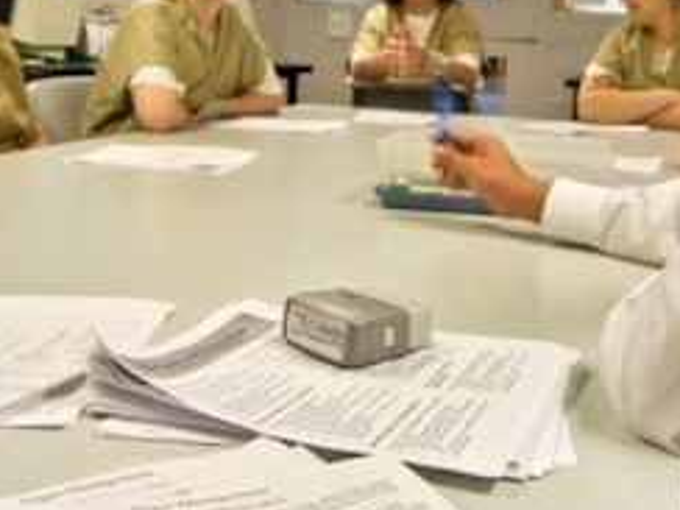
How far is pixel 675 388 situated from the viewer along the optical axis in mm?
712

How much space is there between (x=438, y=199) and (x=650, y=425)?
781 mm

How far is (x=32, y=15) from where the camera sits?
401 centimetres

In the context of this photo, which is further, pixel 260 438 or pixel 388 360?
pixel 388 360

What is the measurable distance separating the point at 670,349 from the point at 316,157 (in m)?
1.36

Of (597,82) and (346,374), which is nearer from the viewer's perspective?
(346,374)

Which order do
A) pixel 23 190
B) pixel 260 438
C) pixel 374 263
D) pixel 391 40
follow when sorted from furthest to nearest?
pixel 391 40 > pixel 23 190 > pixel 374 263 > pixel 260 438

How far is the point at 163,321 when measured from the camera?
947 mm

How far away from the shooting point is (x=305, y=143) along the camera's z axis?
223 centimetres

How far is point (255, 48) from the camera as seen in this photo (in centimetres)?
295

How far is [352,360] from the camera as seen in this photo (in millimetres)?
824

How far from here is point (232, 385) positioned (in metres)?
0.77

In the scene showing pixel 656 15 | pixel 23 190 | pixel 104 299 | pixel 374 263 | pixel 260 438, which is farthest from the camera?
pixel 656 15

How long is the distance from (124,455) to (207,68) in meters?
2.21

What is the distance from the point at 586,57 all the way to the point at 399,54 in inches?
92.9

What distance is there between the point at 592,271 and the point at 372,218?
347 millimetres

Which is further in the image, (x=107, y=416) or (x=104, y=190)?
(x=104, y=190)

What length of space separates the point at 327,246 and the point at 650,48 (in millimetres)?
2480

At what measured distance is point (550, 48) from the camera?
19.3 feet

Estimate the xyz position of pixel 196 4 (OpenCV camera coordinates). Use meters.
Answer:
(-0.40, -0.69, 2.72)

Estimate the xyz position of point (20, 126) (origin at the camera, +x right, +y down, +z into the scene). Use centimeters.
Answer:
(-72, -29, 221)

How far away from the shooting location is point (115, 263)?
1.15 meters

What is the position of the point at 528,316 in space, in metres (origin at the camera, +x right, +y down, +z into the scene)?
(0.18, 0.06, 1.02)
